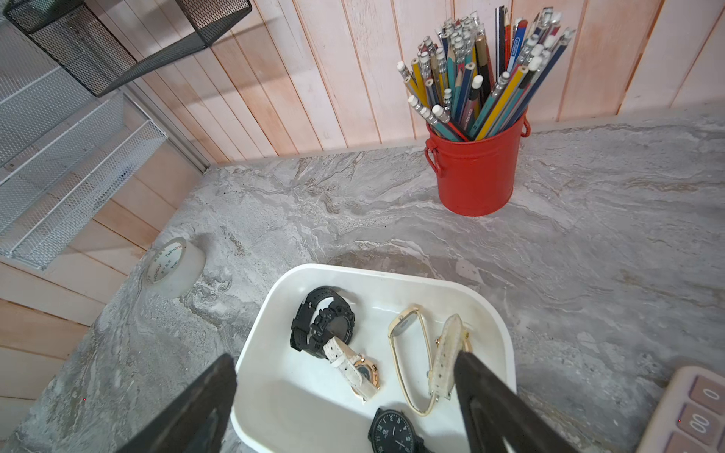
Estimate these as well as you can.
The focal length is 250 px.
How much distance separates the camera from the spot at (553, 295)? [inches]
10.4 in
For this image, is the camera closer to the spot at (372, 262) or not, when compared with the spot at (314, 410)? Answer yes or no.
no
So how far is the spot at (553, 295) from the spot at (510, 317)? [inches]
1.8 in
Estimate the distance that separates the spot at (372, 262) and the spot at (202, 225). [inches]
17.3 in
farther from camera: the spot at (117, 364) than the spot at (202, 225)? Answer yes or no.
no
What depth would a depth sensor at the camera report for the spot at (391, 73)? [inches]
16.5 in
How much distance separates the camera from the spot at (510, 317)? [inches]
10.5 in
